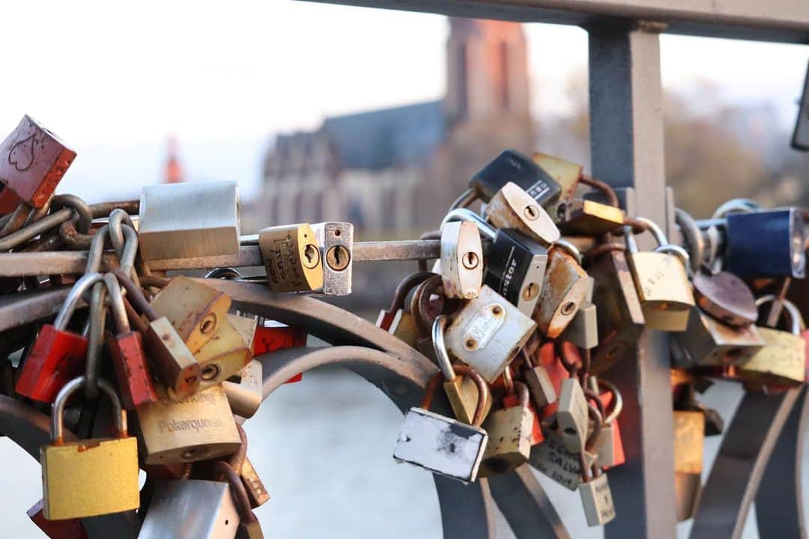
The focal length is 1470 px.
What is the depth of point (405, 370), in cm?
88.7
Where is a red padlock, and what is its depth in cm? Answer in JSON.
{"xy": [128, 354], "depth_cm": 71.2}
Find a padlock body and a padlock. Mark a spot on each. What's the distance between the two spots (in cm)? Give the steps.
Padlock body: at (188, 427), depth ≈ 73.5 cm
Padlock: at (88, 466), depth ≈ 70.8 cm
Gap in the image plane ≈ 4.7 cm
Depth gap = 73.5 - 70.8 = 2.7 cm
Distance = sqrt(gap in the image plane^2 + depth gap^2) = sqrt(4.7^2 + 2.7^2) = 5.4 cm
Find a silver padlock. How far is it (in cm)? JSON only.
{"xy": [189, 220], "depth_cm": 76.4}
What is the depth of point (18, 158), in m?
0.780
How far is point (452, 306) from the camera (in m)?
0.928
